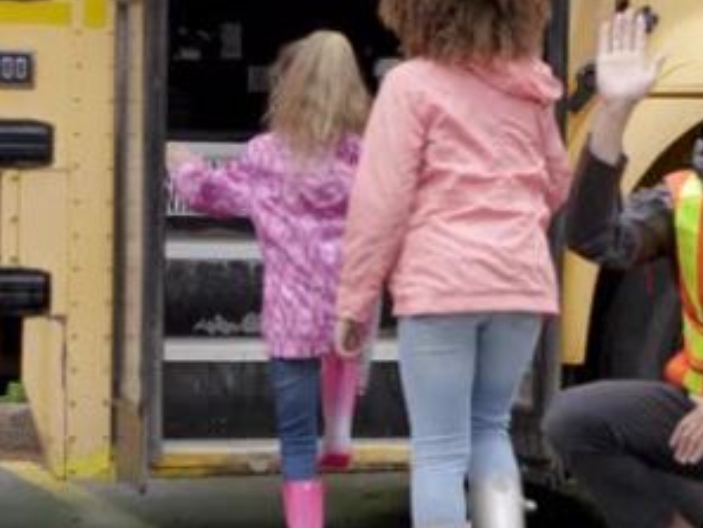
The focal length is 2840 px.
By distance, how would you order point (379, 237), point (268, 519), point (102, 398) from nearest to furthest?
point (379, 237) → point (102, 398) → point (268, 519)

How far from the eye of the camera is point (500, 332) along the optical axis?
5.31 metres

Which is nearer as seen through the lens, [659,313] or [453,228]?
[453,228]

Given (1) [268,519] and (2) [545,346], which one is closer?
(2) [545,346]

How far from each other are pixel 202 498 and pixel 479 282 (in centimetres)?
313

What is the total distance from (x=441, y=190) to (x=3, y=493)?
3.31 metres

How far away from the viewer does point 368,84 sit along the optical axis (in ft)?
25.9

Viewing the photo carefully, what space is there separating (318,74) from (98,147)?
0.53m

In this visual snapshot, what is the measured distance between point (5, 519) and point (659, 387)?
2422 millimetres

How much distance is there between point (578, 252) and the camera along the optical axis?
5658mm

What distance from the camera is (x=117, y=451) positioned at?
247 inches

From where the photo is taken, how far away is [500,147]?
5.31 m

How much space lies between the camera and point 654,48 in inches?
266

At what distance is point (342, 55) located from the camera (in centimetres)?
613

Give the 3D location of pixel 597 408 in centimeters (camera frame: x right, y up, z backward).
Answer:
(51, -30, -585)

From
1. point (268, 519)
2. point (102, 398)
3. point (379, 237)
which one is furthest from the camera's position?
point (268, 519)

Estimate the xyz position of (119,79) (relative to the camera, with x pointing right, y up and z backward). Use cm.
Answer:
(-51, 40, -623)

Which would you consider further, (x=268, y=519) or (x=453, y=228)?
(x=268, y=519)

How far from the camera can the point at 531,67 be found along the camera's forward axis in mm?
5373

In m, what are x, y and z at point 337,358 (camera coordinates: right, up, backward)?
(-0.03, -0.20, -6.11)

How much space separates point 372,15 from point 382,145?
9.29 feet

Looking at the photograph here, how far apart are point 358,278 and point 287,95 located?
0.94 m

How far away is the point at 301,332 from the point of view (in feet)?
19.7
